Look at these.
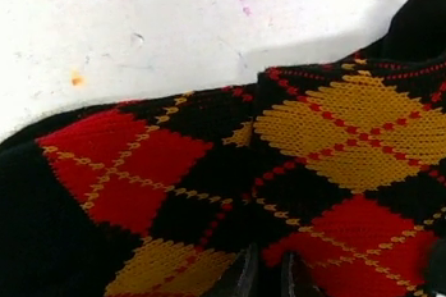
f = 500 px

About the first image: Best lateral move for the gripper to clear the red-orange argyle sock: left.
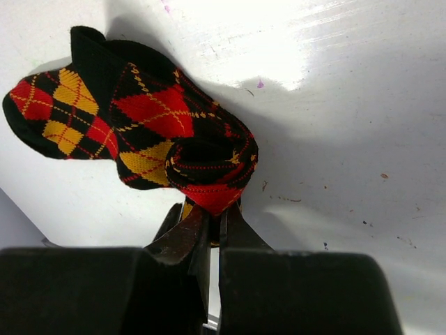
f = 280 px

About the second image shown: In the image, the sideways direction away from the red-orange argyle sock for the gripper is right.
